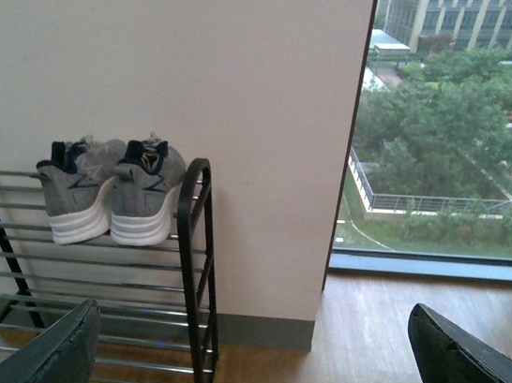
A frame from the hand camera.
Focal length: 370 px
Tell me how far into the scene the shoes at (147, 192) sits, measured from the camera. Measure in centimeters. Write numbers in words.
fifty centimetres
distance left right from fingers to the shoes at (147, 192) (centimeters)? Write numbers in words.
left: eleven centimetres
